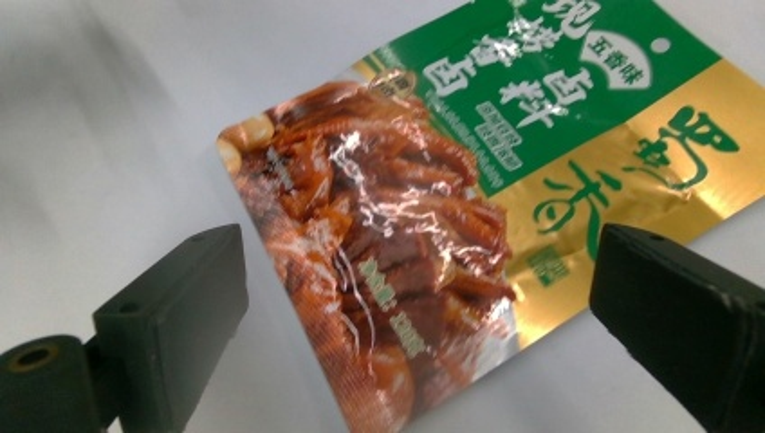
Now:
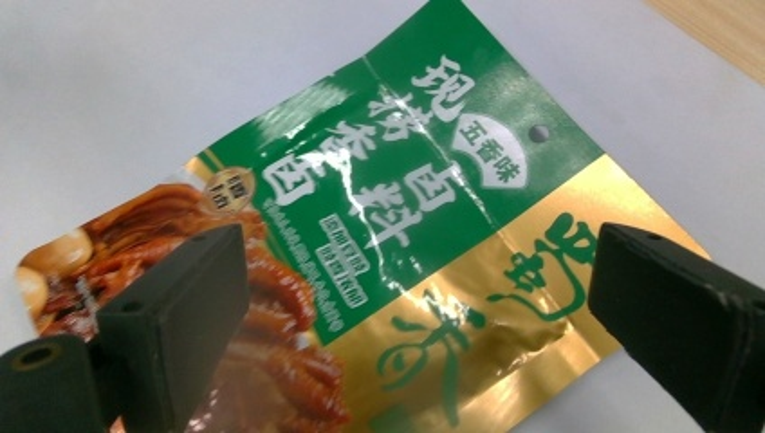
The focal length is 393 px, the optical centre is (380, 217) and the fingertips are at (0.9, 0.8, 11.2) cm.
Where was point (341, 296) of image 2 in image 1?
[500, 162]
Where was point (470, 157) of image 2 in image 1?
[597, 66]
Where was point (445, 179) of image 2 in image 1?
[577, 82]
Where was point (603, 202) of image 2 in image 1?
[722, 96]
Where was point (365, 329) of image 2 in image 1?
[521, 186]
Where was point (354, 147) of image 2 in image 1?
[499, 54]
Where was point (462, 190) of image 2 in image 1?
[592, 90]
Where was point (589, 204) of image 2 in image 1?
[708, 98]
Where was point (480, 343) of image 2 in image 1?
[618, 202]
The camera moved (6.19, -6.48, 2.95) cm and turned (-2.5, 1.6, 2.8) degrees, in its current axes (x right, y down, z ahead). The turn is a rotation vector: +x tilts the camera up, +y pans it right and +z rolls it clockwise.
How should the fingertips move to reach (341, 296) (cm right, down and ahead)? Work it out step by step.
In image 1: (500, 162)
Lens distortion: small
Corrected for the turn = (500, 162) rotated by (2.5, -1.6, -2.8) degrees = (486, 139)
Parallax in y = 139 - 296 = -157 px
Pixels from centre = 139 - 217 = -78 px
Depth = (focal length · move down - pixels from centre · move ahead) / parallax = (393 · (-6.48) - (-78) · 2.95) / (-157) = (-2546.64 - (-230.1)) / (-157) = -2316.54 / (-157) = 14.8 cm
Right of the camera = (x - centre x) · depth / focal length = (341 - 380) · 14.8 / 393 = -1.5 cm
Down from the camera = (y - centre y) · depth / focal length = (296 - 217) · 14.8 / 393 = 3.0 cm
From the fingertips = (right, down, depth) - fingertips = (-1.5, 3.0, 14.8) - (0.9, 0.8, 11.2) = (-2.4, 2.2, 3.6) cm
Between the fingers? no
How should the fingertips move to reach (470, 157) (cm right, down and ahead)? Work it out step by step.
In image 1: (597, 66)
Lens distortion: small
Corrected for the turn = (597, 66) rotated by (2.5, -1.6, -2.8) degrees = (579, 38)
Parallax in y = 38 - 157 = -119 px
Pixels from centre = 38 - 217 = -179 px
Depth = (focal length · move down - pixels from centre · move ahead) / parallax = (393 · (-6.48) - (-179) · 2.95) / (-119) = (-2546.64 - (-528.05)) / (-119) = -2018.59 / (-119) = 17.0 cm
Right of the camera = (x - centre x) · depth / focal length = (470 - 380) · 17.0 / 393 = 3.9 cm
Down from the camera = (y - centre y) · depth / focal length = (157 - 217) · 17.0 / 393 = -2.6 cm
From the fingertips = (right, down, depth) - fingertips = (3.9, -2.6, 17.0) - (0.9, 0.8, 11.2) = (3.0, -3.4, 5.8) cm
Between the fingers? no
